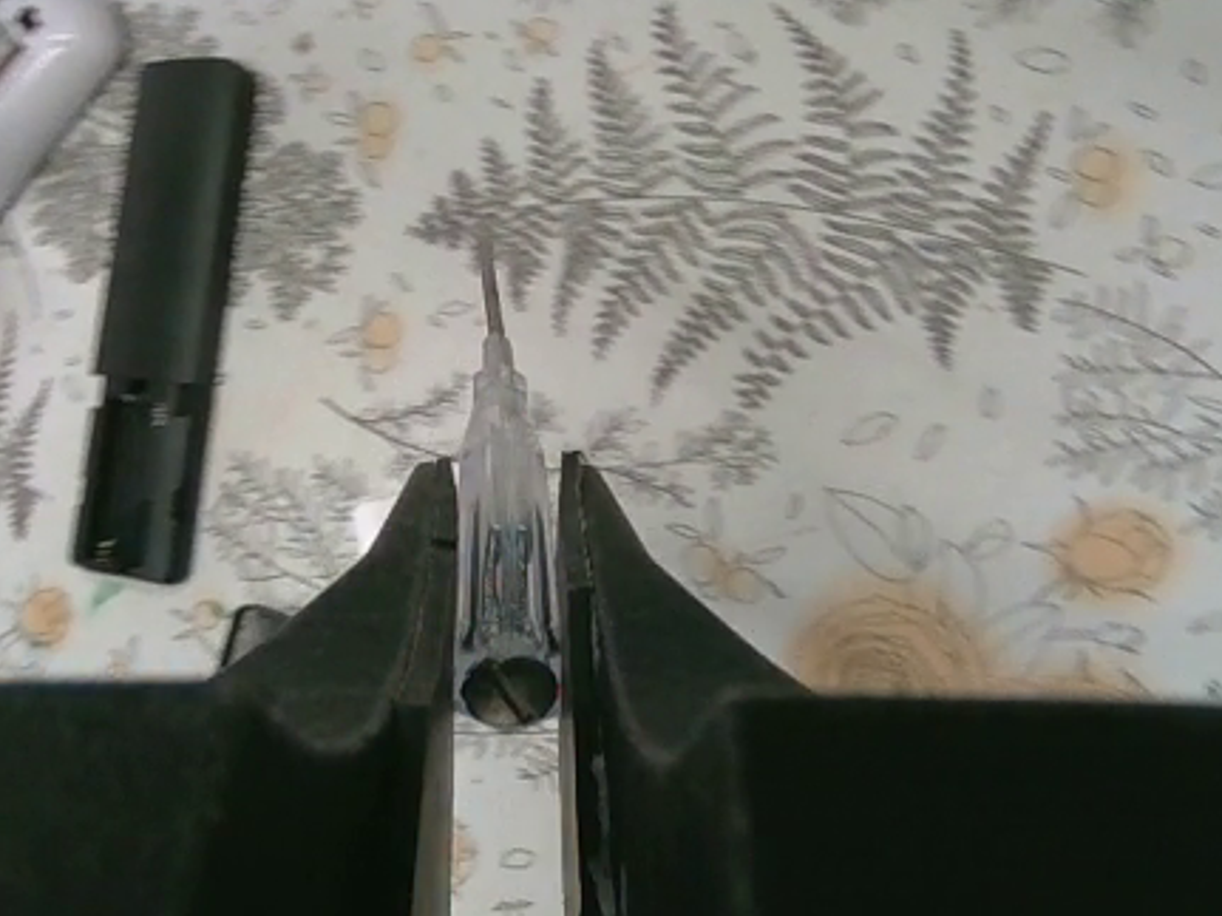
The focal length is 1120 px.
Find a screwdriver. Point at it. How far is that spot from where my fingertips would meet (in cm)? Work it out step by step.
Where the fingertips would meet: at (518, 493), depth ≈ 14.9 cm
Screwdriver: at (506, 676), depth ≈ 11.1 cm
Ahead = object depth − fingertip depth = 11.1 − 14.9 = -3.8 cm
Right of the fingertips ≈ -0.1 cm
Down from the fingertips ≈ 1.4 cm
Distance = √(ahead² + right² + down²) = √((-3.8)² + (-0.1)² + 1.4²) = 4.1 cm
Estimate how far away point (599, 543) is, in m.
0.114
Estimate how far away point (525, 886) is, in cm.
26.5
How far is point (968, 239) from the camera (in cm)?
25.0
